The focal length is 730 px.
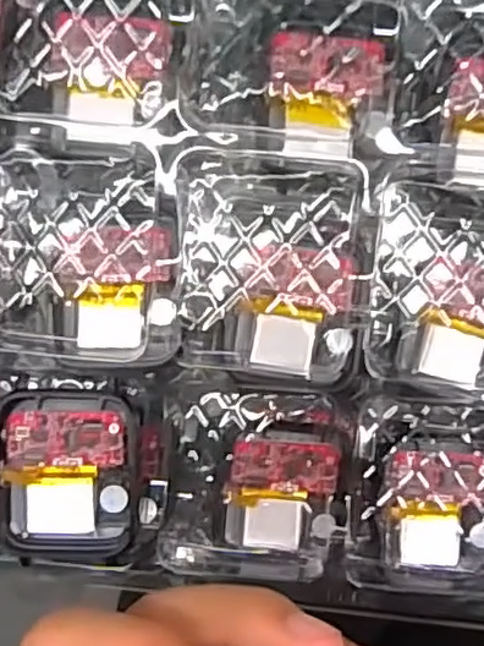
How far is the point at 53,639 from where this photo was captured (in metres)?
0.152

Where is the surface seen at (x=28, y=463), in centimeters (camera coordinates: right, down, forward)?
(-5.5, 3.6, 18.7)

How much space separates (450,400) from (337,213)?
0.059m

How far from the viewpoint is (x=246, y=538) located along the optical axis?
20.3 centimetres

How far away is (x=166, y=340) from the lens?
19.8cm

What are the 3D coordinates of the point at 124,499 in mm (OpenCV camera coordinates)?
(-31, 46, 186)

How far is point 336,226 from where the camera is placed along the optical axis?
0.614 feet

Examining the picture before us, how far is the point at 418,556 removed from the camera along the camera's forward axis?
0.202 meters

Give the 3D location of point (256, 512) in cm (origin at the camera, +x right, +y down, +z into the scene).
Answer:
(0.4, 5.4, 20.3)

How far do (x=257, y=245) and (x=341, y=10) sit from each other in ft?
0.197

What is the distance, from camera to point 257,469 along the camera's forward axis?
0.200 m

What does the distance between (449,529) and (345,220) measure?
0.303 ft

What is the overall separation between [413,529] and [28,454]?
108 mm

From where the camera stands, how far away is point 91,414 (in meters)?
0.188

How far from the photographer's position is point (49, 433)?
0.187 meters

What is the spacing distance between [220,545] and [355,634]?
0.049 m

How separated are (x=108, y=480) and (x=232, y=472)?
0.035 m

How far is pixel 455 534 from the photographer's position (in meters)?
0.202
